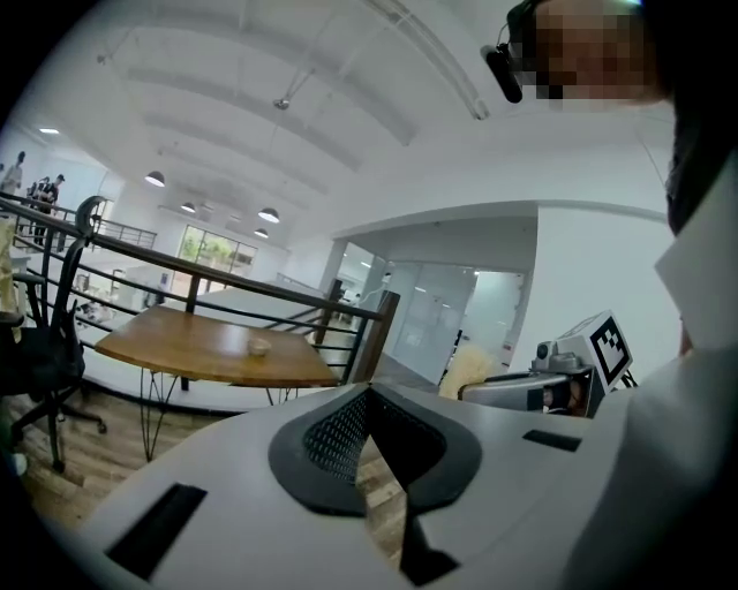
Prompt: At what distance from the camera does point x=481, y=173 appear? Give it in meters. Digits only.
Response: 1.18

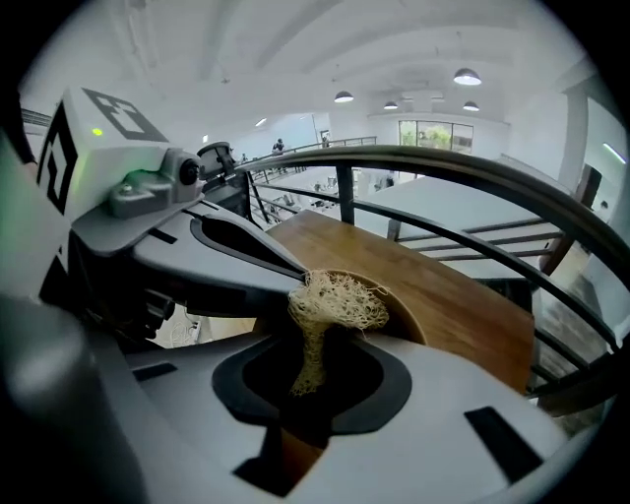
Prompt: At what distance from the camera does point x=308, y=302 appear? Give it in meters. Digits only.
Response: 0.09

